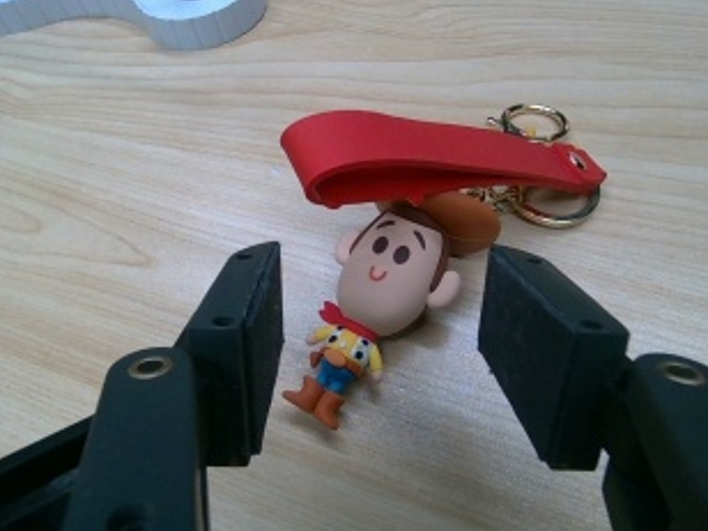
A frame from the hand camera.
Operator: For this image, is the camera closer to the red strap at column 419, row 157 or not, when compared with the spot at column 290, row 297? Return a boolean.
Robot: True
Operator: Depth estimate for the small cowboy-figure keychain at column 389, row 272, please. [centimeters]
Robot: 12.8 centimeters
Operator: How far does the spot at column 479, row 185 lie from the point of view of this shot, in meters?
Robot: 0.127 meters
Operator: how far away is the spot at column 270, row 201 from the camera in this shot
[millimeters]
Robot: 173 millimeters
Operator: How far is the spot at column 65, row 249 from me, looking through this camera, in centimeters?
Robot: 16.9 centimeters
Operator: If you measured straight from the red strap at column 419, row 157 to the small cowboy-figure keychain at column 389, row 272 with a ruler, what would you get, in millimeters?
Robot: 31 millimeters
